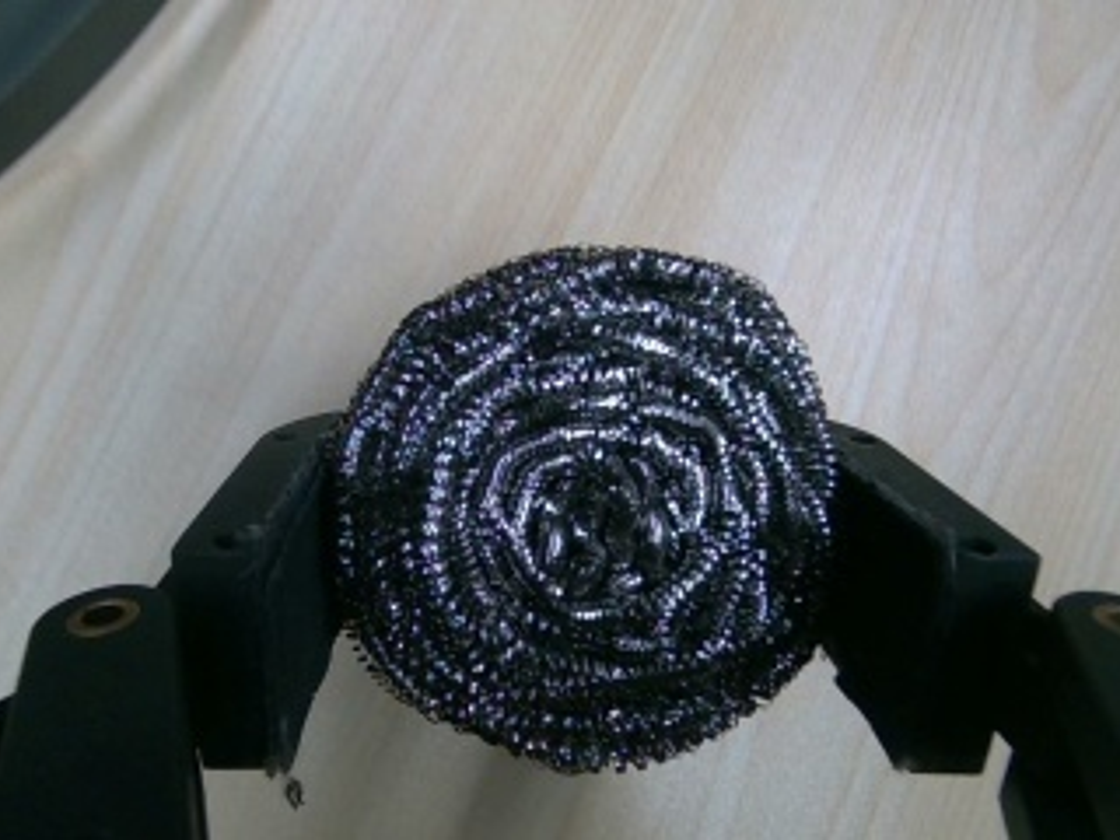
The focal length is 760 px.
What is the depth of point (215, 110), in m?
0.14
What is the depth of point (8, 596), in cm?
13.0
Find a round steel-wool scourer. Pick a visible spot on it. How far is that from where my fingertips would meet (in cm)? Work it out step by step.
Where the fingertips would meet: at (566, 463), depth ~ 11.2 cm
Round steel-wool scourer: at (582, 460), depth ~ 7.7 cm
Forward = object depth - fingertip depth = 7.7 - 11.2 = -3.5 cm
Right of the fingertips ~ -0.2 cm
Down from the fingertips ~ -0.2 cm
Straight-line distance = sqrt(forward**2 + right**2 + down**2) = sqrt((-3.5)**2 + (-0.2)**2 + (-0.2)**2) = 3.5 cm
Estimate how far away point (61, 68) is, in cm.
13.5
